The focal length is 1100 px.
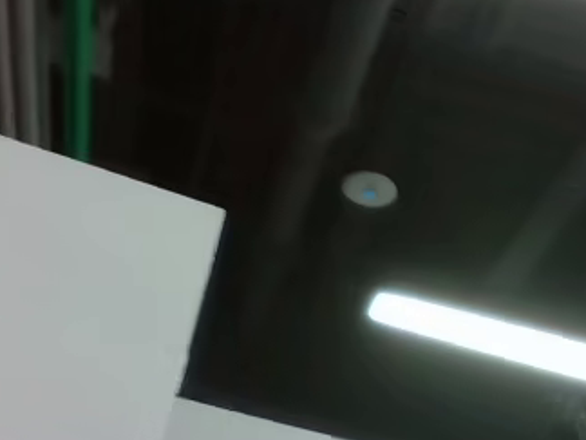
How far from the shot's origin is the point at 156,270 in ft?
3.253

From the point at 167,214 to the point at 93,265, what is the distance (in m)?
0.095

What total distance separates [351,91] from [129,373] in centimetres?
238.9

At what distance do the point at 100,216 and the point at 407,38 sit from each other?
236.5 centimetres

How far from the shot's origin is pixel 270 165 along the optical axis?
3.652 metres

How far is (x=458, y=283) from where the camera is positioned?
4327 millimetres

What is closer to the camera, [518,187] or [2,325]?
[2,325]

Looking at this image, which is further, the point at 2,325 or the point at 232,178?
the point at 232,178

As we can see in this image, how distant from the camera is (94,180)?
1020 mm

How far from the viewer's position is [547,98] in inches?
131.36

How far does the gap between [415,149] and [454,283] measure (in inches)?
33.29

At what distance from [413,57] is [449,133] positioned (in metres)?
0.364

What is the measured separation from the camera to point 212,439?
155.4 centimetres

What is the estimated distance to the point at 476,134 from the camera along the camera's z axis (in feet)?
11.653

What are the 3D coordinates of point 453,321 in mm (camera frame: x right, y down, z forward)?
(582, 369, 3981)

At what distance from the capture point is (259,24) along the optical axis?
10.219ft

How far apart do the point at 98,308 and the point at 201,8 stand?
225.2 centimetres

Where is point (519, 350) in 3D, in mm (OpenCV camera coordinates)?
(814, 468, 3922)

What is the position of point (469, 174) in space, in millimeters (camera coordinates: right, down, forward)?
(599, -154, 3733)

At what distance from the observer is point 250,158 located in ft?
11.956
